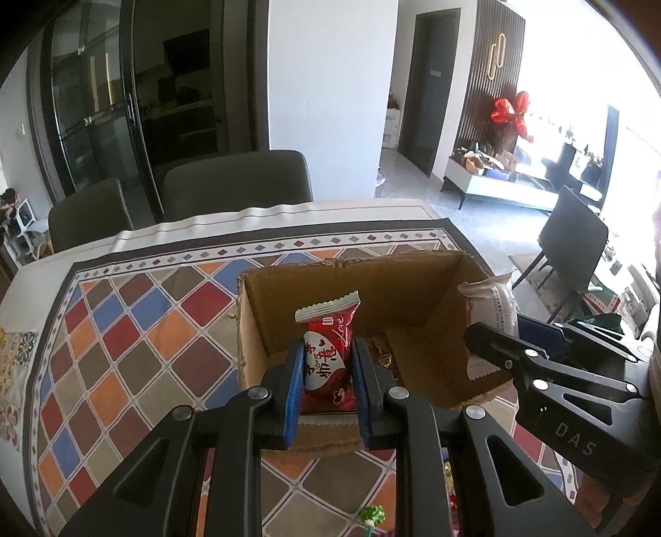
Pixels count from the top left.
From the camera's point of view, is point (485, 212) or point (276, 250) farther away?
point (485, 212)
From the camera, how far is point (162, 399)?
around 25.2 centimeters
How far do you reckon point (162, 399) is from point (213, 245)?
around 30.5 centimeters
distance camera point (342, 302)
around 13.2 centimeters
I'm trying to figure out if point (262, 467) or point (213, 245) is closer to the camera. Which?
point (262, 467)
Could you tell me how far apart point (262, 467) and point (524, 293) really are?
around 188.6 centimeters
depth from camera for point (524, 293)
around 140.3 centimeters
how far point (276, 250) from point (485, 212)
around 242.7 centimeters
